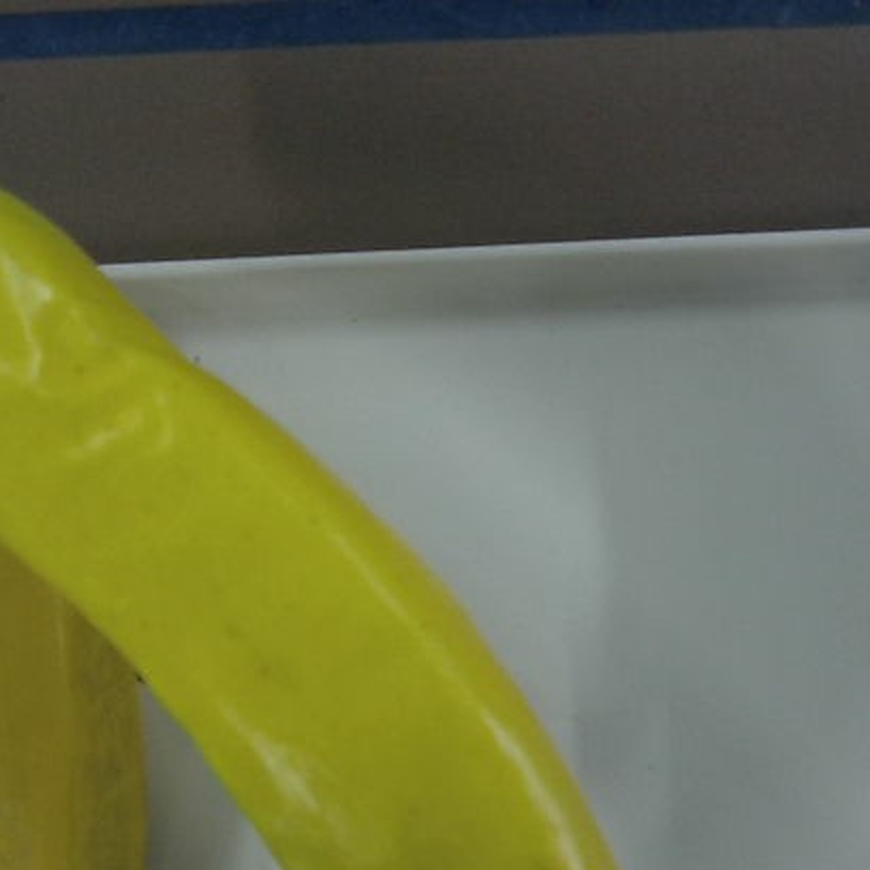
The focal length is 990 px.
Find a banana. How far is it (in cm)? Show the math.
Position in the image: (336, 685)
Edges: (135, 665), (347, 492)
Size in pixels = √((347 − 135)² + (665 − 492)²) = 274 px
Real size ≈ 3.7 cm
Depth = focal length × real size ÷ size in pixels = 990 × 3.7 ÷ 274 = 13.4 cm
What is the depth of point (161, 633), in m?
0.132
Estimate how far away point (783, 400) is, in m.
0.210
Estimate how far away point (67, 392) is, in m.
0.129
